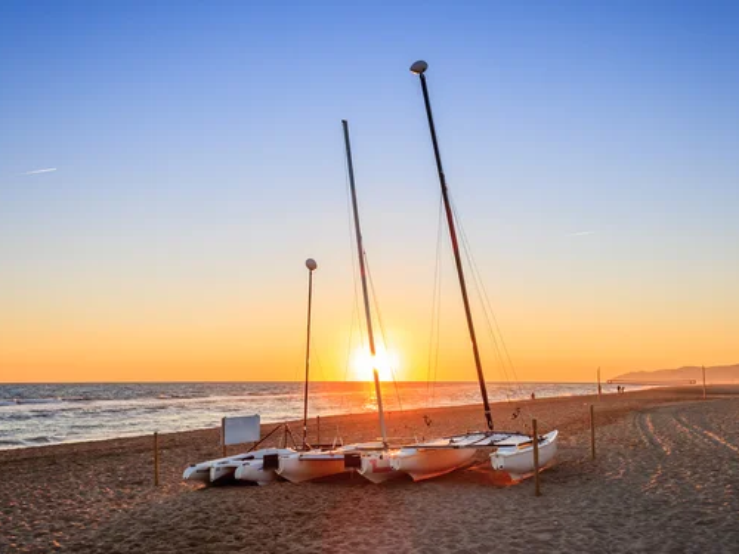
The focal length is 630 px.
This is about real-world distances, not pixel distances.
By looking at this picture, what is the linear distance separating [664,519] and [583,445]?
12.3 m

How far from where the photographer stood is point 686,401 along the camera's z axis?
56291 millimetres

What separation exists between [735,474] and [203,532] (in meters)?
12.1

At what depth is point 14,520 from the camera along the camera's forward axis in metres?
13.4

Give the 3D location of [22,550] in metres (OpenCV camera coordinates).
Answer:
(-5.92, 4.68, 10.84)

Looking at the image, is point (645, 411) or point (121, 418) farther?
point (121, 418)

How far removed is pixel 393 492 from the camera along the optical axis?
49.4ft

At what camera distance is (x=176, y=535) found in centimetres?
1125

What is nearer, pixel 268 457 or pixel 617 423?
pixel 268 457

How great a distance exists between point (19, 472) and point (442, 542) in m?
17.0

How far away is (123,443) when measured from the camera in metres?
29.9

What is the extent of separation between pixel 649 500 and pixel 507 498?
2.86 metres

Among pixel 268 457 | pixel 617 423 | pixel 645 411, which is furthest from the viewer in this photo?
pixel 645 411

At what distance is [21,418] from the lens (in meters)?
52.9

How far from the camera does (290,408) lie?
70146 millimetres

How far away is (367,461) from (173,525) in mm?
5165

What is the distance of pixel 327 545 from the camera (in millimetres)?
10311

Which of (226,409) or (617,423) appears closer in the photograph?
(617,423)

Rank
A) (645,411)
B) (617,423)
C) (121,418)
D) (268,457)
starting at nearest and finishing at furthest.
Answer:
1. (268,457)
2. (617,423)
3. (645,411)
4. (121,418)

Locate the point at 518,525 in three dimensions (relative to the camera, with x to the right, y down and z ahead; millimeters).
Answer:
(2651, 4430, 11216)

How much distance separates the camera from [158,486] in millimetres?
17446

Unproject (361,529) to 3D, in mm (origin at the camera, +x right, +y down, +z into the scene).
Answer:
(-145, 4575, 11407)

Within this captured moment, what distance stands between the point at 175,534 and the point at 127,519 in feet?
6.98
